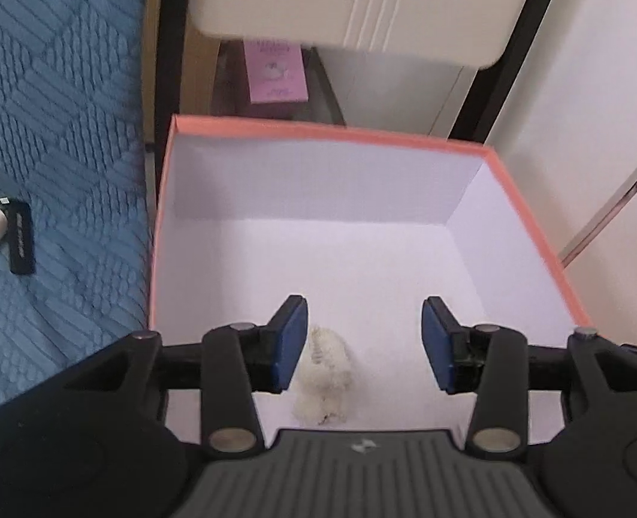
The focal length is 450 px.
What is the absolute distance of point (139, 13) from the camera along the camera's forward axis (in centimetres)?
27.7

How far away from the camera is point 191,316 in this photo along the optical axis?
37.2 cm

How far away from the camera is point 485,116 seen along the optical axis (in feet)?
1.443

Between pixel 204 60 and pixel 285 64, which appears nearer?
pixel 204 60

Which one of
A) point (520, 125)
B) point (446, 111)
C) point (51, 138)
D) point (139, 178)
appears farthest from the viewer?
point (446, 111)

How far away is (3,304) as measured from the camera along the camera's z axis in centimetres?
32.9

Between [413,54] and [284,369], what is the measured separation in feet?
1.146

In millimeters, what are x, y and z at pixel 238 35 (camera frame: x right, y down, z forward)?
(-67, -173, 319)

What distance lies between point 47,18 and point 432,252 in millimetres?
439

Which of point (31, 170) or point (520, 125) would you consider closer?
point (31, 170)

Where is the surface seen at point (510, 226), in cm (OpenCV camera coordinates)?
(18.1, -2.8, 39.7)

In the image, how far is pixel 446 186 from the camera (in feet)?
1.493

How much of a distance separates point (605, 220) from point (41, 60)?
54.3cm

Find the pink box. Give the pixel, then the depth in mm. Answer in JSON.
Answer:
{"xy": [331, 134], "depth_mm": 383}

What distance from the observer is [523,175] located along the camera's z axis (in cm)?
49.3

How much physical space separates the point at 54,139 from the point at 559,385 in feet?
1.349

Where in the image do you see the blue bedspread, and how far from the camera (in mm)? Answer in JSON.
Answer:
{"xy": [8, 35], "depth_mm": 264}

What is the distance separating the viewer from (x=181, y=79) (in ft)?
1.079

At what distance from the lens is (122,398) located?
0.073 m
